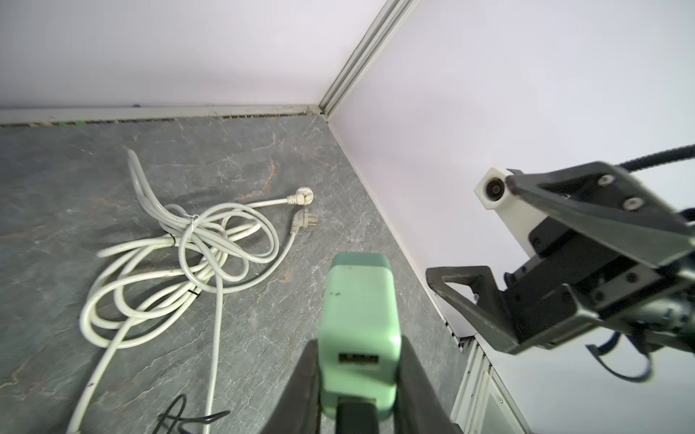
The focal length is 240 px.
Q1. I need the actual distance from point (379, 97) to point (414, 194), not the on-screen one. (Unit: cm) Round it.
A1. 25 cm.

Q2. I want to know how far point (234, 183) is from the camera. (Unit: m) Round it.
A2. 0.42 m.

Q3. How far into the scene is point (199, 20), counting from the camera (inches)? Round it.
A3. 13 in.

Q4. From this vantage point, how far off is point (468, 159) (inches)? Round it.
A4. 21 in.

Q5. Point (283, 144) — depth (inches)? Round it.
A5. 21 in.

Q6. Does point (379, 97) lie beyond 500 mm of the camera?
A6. Yes.

